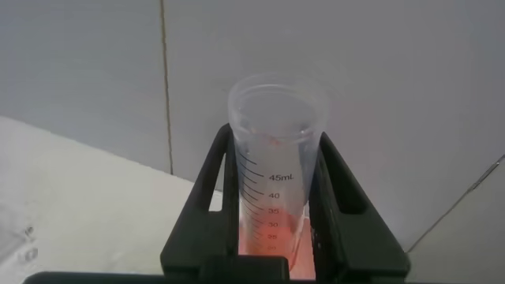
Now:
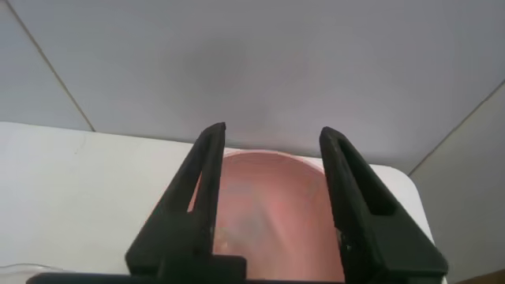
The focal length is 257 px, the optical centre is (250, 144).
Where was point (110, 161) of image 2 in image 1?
[180, 198]
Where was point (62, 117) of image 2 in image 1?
[156, 161]
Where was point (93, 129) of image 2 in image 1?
[171, 172]
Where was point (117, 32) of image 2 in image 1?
[221, 124]
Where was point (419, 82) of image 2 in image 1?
[400, 192]
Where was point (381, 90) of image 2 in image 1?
[375, 192]
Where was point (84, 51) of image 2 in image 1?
[196, 128]
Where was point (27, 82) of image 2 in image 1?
[149, 135]
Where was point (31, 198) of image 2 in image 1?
[125, 210]
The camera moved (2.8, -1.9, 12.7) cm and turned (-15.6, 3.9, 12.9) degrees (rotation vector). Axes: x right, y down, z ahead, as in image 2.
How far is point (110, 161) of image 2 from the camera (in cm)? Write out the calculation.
Same point in image 1: (180, 198)
Lens distortion: small
Corrected for the turn = (180, 198) rotated by (15.6, -3.9, -12.9) degrees = (169, 144)
Parallax in x = 169 - 110 = 59 px
Pixels from centre = 169 - 250 = -81 px
Depth = (focal length · move right - pixels from centre · move ahead) / parallax = (257 · 2.8 - (-81) · 12.7) / 59 = (719.6 - (-1028.7)) / 59 = 1748.3 / 59 = 29.6 cm
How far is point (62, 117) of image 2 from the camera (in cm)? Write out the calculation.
Same point in image 1: (156, 161)
Lens distortion: small
Corrected for the turn = (156, 161) rotated by (15.6, -3.9, -12.9) degrees = (133, 114)
Parallax in x = 133 - 62 = 71 px
Pixels from centre = 133 - 250 = -117 px
Depth = (focal length · move right - pixels from centre · move ahead) / parallax = (257 · 2.8 - (-117) · 12.7) / 71 = (719.6 - (-1485.9)) / 71 = 2205.5 / 71 = 31.1 cm
